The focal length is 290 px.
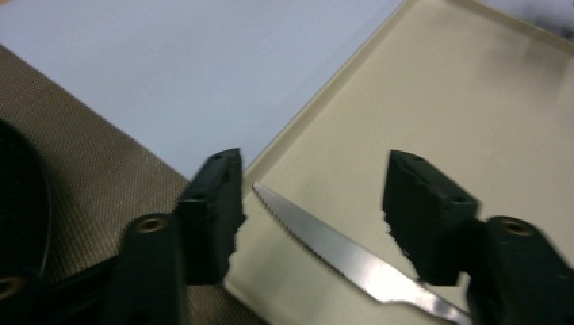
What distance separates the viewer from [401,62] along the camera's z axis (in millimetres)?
268

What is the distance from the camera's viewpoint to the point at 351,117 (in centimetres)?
22.4

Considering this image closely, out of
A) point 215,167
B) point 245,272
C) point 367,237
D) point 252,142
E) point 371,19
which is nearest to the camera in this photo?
point 215,167

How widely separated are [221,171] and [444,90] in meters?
0.243

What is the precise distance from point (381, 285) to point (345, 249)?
26 millimetres

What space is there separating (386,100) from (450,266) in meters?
0.183

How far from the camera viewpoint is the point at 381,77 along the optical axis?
253 millimetres

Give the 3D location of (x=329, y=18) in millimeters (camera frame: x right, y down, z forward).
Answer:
(43, -148, 299)

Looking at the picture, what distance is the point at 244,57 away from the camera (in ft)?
0.833

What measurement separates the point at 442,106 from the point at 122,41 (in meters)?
0.275

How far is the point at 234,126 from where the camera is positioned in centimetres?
21.5

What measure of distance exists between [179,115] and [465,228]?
193mm

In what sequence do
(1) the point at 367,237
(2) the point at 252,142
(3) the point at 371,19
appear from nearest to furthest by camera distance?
(1) the point at 367,237 → (2) the point at 252,142 → (3) the point at 371,19

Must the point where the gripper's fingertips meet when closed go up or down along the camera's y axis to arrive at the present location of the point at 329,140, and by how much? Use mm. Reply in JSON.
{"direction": "up", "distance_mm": 24}

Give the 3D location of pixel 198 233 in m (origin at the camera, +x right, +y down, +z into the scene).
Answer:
(-0.022, 0.018, 0.073)

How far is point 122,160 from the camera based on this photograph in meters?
0.189

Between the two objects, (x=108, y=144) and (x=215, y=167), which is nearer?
(x=215, y=167)

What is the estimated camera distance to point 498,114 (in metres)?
0.249

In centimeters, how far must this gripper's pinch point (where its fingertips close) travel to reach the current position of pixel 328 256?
7.1

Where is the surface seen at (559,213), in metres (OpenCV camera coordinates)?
(0.192, 0.036, 0.206)

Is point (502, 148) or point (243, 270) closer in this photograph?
point (243, 270)

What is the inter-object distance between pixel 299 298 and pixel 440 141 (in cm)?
15.8

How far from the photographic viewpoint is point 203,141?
0.671ft

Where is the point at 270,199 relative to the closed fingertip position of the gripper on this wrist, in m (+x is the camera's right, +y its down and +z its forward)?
(-0.020, 0.015, 0.066)

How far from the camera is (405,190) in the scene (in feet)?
0.293

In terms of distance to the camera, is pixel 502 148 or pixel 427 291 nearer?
pixel 427 291

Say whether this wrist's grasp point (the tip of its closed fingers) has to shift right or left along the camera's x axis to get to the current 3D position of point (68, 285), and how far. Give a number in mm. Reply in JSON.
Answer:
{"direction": "left", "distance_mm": 57}
